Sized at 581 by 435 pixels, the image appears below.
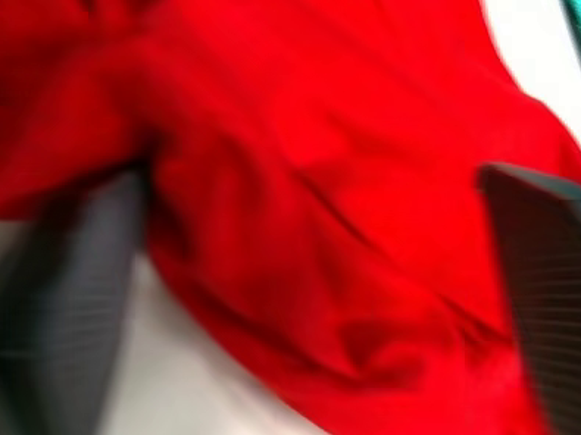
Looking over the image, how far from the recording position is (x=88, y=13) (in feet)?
0.300

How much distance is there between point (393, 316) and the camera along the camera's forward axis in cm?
12.5

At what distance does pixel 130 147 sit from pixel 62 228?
0.066 feet

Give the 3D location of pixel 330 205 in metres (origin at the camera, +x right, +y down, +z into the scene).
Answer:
(0.009, -0.003, 0.130)

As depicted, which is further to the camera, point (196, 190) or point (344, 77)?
point (344, 77)

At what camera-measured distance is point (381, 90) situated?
158 millimetres

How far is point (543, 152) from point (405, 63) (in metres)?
0.114

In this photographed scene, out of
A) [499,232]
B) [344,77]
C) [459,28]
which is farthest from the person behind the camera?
[459,28]

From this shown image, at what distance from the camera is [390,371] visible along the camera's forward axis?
0.121 m

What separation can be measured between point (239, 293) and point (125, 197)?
30 mm

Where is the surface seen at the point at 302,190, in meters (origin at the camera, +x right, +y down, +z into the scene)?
(0.002, -0.006, 0.119)

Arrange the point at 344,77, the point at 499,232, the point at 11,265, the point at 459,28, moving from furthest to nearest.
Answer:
the point at 459,28 → the point at 344,77 → the point at 499,232 → the point at 11,265

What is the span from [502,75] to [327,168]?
152 mm

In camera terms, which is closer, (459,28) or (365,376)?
(365,376)

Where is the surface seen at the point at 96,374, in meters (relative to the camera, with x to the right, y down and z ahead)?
(-0.025, 0.020, 0.074)

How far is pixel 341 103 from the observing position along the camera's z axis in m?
0.143

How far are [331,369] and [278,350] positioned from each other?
0.039 ft

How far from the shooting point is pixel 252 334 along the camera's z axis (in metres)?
0.104

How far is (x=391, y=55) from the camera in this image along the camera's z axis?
17.0cm

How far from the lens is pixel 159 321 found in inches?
3.85

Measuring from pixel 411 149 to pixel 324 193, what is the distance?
39 mm

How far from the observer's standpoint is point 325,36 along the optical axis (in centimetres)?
14.8
